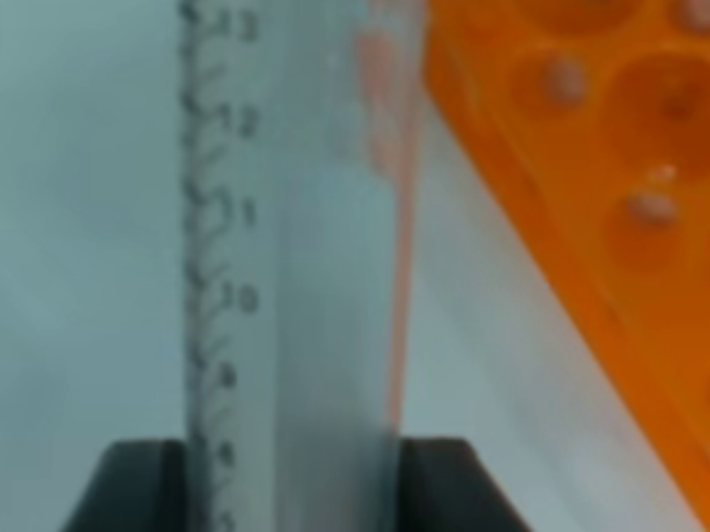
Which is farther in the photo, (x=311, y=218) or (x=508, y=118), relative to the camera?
(x=508, y=118)

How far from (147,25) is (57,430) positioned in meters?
0.105

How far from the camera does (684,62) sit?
301 millimetres

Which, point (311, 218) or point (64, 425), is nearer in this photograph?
point (311, 218)

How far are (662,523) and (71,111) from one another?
170 mm

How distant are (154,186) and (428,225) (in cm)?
6.8

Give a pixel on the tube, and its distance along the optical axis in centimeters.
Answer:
(296, 267), 9.7 centimeters

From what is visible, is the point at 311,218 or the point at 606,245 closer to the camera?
the point at 311,218

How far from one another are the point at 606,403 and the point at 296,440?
0.812 ft

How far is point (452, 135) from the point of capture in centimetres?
36.0

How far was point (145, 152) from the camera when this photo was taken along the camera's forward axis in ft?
1.186

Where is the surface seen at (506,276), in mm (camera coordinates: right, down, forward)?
(35, 2, 351)

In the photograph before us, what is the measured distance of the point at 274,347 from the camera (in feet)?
0.325

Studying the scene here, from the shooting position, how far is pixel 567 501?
0.335 metres

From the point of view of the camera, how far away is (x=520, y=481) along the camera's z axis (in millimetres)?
337

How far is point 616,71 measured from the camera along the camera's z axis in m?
0.298

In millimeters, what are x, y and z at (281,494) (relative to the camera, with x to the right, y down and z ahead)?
(-5, 16, 103)

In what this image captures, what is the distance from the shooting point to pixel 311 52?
0.092 metres
